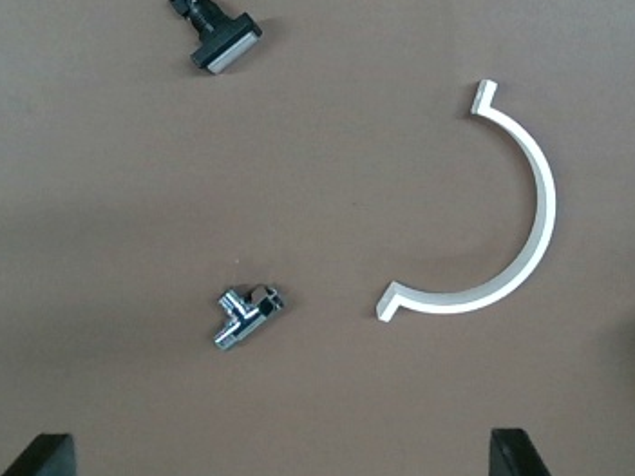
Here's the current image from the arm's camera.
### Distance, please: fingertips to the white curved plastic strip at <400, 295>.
366 mm.

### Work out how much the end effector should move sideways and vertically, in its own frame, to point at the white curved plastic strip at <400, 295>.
61 mm right / 54 mm down.

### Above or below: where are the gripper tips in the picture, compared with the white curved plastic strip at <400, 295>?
Below.

